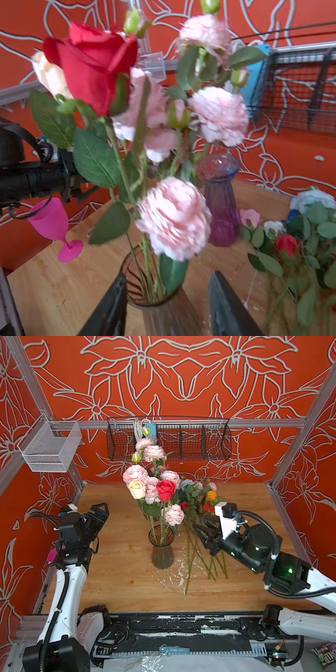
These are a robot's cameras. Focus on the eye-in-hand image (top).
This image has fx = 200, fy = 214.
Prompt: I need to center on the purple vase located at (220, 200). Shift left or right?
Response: Right, no doubt.

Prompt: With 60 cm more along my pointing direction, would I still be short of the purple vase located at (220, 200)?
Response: no

